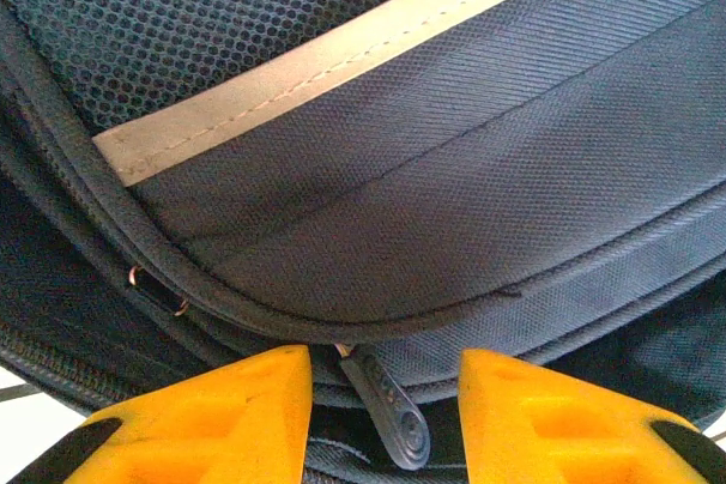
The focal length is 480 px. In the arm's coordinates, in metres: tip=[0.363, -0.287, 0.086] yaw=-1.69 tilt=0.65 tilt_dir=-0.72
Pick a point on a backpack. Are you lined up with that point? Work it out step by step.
Backpack: pixel (490, 157)
Going straight down, the gripper lands at: (366, 359)
Gap right in the image ≈ 0.022 m
Gap up in the image ≈ 0.044 m
Image right, in the arm's axes = (cos(yaw), sin(yaw)) = (cos(-1.69), sin(-1.69)) = (-0.119, -0.993)
Image up, in the arm's axes = (-sin(yaw), cos(yaw)) = (0.993, -0.119)
Move = gap right × image right + gap up × image up = 0.022 × (-0.119, -0.993) + 0.044 × (0.993, -0.119) = (0.041, -0.027) m
Target = tip + move = (0.363, -0.287) + (0.041, -0.027) = (0.404, -0.314) m
Distance to move = √(0.041² + (-0.027)²) = 0.049 m
Lined up (within 0.02 m)? 0.049 ≥ 0.02, so no
